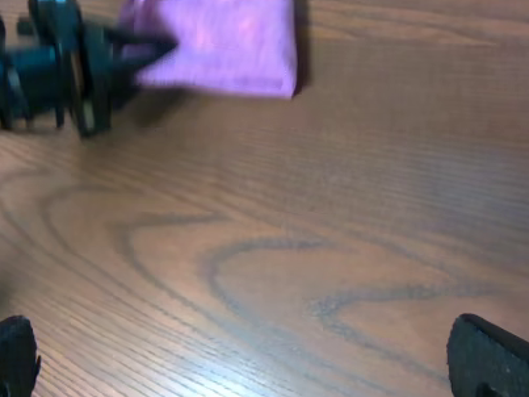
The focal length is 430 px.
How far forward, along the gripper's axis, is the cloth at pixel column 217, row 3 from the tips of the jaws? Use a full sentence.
Looking down the gripper's axis, the fingertips are behind the cloth at pixel column 217, row 3 by 356 millimeters.
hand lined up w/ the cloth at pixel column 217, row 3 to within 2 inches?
No
